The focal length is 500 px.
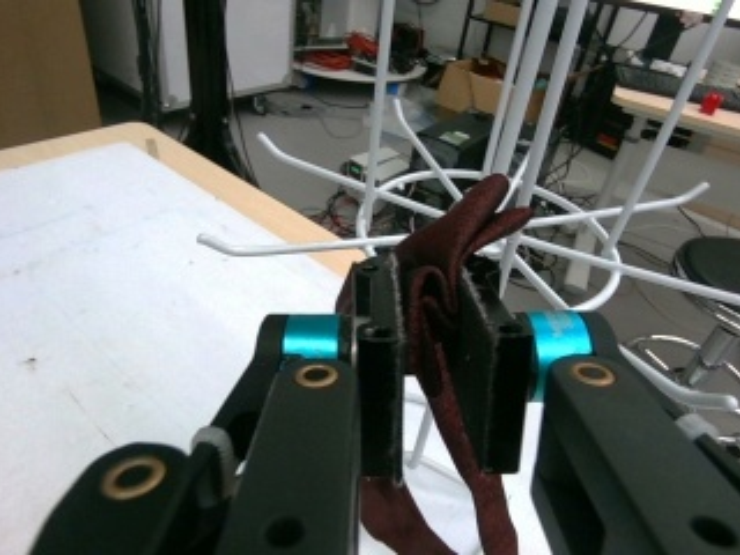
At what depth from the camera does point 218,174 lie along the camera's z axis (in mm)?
664

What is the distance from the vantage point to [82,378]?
36.0 centimetres

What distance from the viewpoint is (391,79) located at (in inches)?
114.42

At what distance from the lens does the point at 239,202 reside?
61.0cm

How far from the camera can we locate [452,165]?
1.59m

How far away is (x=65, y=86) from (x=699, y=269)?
206.7cm

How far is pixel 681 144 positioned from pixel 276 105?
1.90 meters

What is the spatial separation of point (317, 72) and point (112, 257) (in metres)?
2.59

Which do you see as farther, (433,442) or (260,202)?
(260,202)

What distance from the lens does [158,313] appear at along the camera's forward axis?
0.42m

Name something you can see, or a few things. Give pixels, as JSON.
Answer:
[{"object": "dark red cloth band", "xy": [442, 301]}]

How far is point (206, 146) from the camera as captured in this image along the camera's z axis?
1.51 m

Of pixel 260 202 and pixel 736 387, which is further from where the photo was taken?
pixel 736 387

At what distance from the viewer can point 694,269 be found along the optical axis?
0.97 metres

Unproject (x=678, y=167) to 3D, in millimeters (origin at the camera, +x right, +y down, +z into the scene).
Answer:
(998, -356, 1613)

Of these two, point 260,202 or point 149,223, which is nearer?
point 149,223

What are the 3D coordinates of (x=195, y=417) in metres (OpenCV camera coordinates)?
(-0.121, 0.097, 0.347)

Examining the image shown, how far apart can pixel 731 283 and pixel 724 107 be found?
1.699ft
